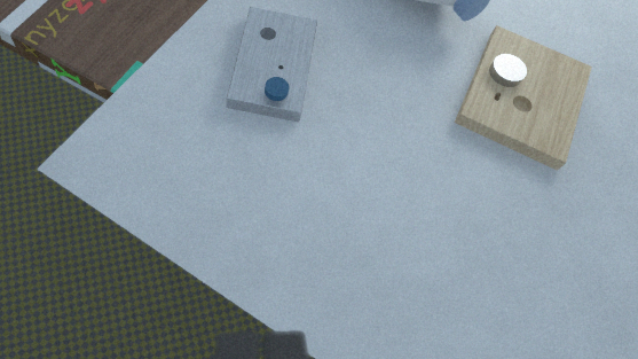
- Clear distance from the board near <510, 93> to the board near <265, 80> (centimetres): 13.3
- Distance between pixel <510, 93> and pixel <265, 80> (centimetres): 21.6
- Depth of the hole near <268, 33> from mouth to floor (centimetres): 0.8
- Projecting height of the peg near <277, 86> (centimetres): 0.7
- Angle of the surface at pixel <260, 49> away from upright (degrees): 90
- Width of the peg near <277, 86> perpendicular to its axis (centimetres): 2.0
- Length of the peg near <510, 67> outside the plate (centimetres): 0.9
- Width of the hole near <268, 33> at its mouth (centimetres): 1.4
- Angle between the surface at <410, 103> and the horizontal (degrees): 0
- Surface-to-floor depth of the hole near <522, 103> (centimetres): 0.6
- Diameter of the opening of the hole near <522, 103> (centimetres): 1.7
